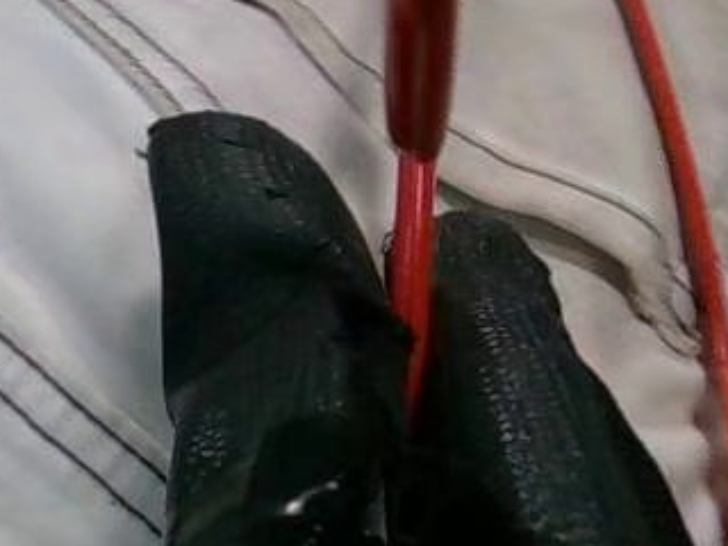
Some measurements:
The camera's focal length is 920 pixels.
Prompt: Which is the more faraway one, pixel (553, 453) or pixel (631, 121)?
Response: pixel (631, 121)

Prompt: Depth to pixel (271, 265), please. In millimetres, please. Digits only.
Response: 72

Prompt: How far is pixel (526, 23) from me, looking through this camera in millimetres? Digits only.
Response: 177

Prompt: Determine whether pixel (205, 487) or pixel (19, 305) is closer to the camera.
Response: pixel (205, 487)

Prompt: How much distance separates the camera from pixel (224, 376) in millimetres? Digits only.
Response: 68

